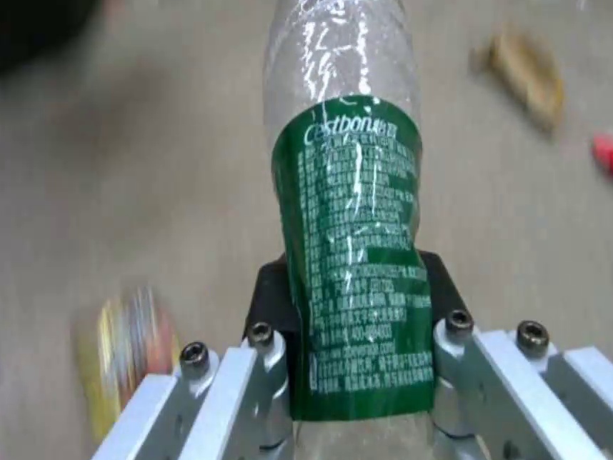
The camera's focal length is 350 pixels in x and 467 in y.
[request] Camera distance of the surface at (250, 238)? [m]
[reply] About 0.39 m
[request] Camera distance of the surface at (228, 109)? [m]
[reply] About 0.53 m
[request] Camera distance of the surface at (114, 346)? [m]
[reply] About 0.31 m
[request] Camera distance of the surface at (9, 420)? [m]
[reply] About 0.28 m
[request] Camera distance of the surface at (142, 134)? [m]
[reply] About 0.49 m
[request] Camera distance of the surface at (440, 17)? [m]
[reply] About 0.75 m
